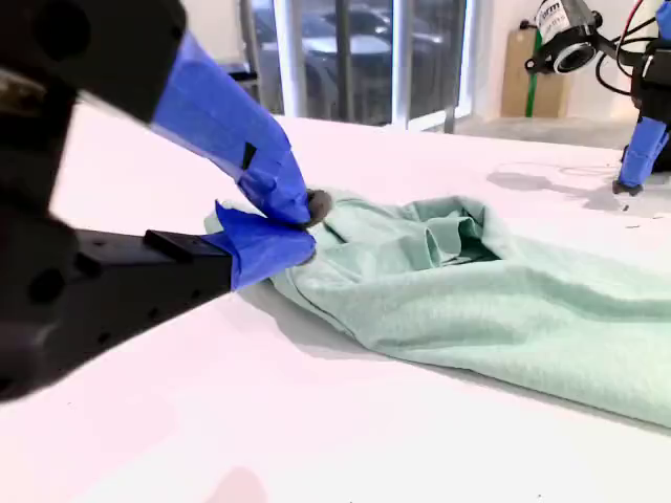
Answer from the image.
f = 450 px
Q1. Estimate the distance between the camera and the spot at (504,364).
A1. ~19.4cm

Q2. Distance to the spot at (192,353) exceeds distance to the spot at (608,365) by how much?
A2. ~2.9cm

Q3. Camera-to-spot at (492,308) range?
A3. ~20.9cm

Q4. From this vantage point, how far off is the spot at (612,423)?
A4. ~17.5cm

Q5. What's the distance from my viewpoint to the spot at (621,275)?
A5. ~24.9cm

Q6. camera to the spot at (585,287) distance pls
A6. ~21.8cm

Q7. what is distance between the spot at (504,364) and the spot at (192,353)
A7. ~14.4cm

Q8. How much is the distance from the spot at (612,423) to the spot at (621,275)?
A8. ~10.4cm

